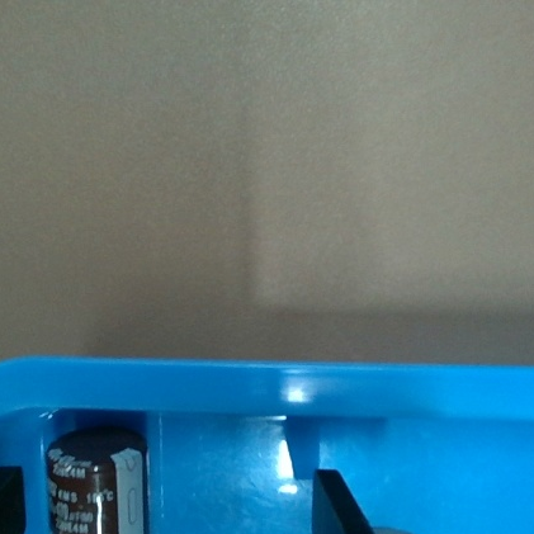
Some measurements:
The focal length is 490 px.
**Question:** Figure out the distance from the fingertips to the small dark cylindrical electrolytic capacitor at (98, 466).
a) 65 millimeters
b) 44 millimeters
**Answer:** b

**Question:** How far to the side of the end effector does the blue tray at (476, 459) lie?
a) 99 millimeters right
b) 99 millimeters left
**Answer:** a

